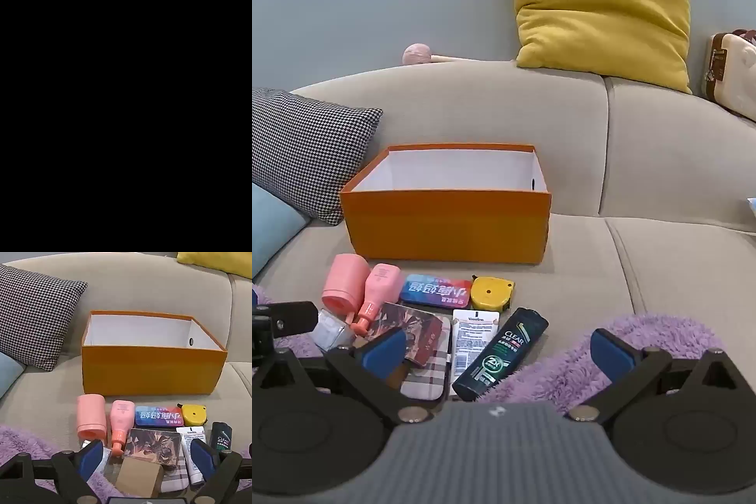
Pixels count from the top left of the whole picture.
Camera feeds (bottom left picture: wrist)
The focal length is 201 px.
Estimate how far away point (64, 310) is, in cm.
39.5
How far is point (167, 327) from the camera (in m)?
0.513
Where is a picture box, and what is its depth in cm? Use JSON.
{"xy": [153, 447], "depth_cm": 30.2}
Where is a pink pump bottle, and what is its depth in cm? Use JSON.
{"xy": [120, 425], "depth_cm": 32.7}
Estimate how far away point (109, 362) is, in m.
0.347
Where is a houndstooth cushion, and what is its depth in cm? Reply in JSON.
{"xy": [9, 306], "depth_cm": 34.2}
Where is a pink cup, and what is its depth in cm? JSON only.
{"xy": [90, 416], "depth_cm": 30.6}
